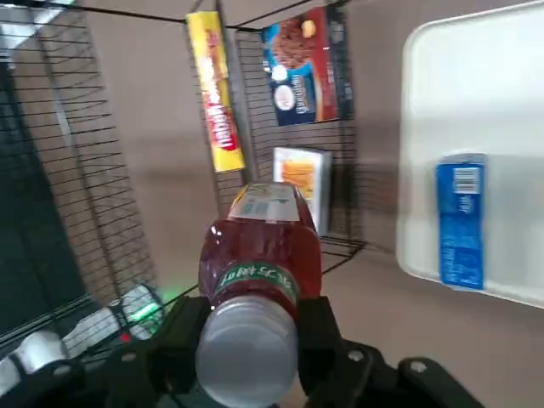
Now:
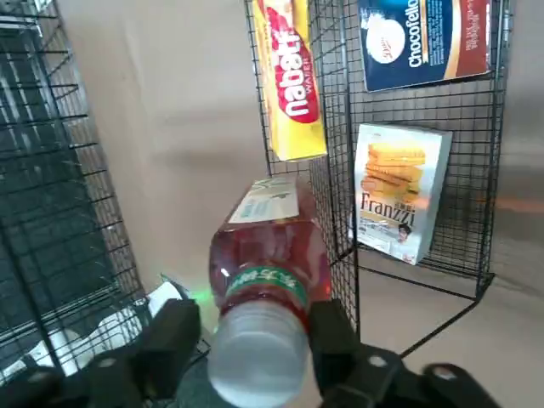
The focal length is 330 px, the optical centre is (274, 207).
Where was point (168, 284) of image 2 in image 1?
[141, 286]
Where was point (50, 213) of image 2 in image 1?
[20, 231]
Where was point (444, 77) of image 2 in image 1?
[316, 120]
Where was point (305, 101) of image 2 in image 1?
[229, 139]
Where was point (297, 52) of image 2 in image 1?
[222, 112]
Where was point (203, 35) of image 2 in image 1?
[166, 80]
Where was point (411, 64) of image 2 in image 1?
[298, 111]
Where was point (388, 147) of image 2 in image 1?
[294, 162]
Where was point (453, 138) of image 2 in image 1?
[331, 155]
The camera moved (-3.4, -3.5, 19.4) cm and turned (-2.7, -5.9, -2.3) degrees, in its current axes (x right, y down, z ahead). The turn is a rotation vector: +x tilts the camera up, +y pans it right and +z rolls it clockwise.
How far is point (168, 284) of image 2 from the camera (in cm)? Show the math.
Same point in image 1: (141, 286)
Lens distortion: small
Corrected for the turn = (141, 286) rotated by (2.7, 5.9, 2.3) degrees = (178, 263)
Parallax in y = 263 - 284 = -21 px
Pixels from centre = 263 - 207 = 56 px
Depth = (focal length · move down - pixels from centre · move ahead) / parallax = (330 · (-3.5) - 56 · 19.4) / (-21) = (-1155 - 1086.4) / (-21) = -2241.4 / (-21) = 106.7 cm
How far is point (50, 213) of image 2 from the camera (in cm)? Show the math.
Same point in image 1: (20, 231)
Lens distortion: small
Corrected for the turn = (20, 231) rotated by (2.7, 5.9, 2.3) degrees = (70, 205)
Parallax in x = 70 - 50 = 20 px
Pixels from centre = 70 - 274 = -204 px
Depth = (focal length · move right - pixels from centre · move ahead) / parallax = (330 · (-3.4) - (-204) · 19.4) / 20 = (-1122 - (-3957.6)) / 20 = 2835.6 / 20 = 141.8 cm
